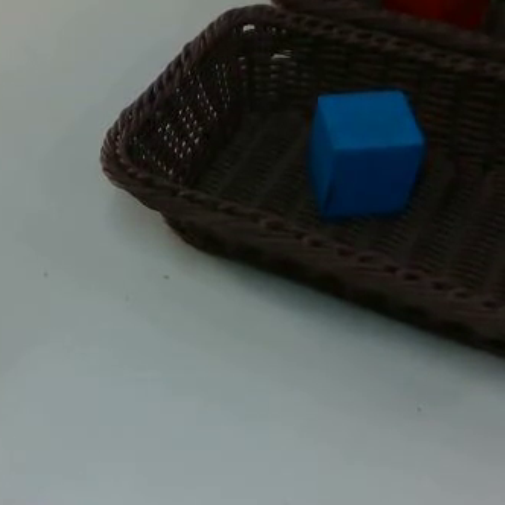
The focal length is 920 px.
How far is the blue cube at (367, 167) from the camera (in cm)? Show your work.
True size: about 6.9 cm
Edges: (363, 93), (370, 215)
Size in pixels = sqrt((370 - 363)^2 + (215 - 93)^2) = 122 px
Depth = focal length * true size / size in pixels = 920 * 6.9 / 122 = 52.0 cm
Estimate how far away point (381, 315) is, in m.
0.52
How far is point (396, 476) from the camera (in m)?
0.45
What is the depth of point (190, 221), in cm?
49.9
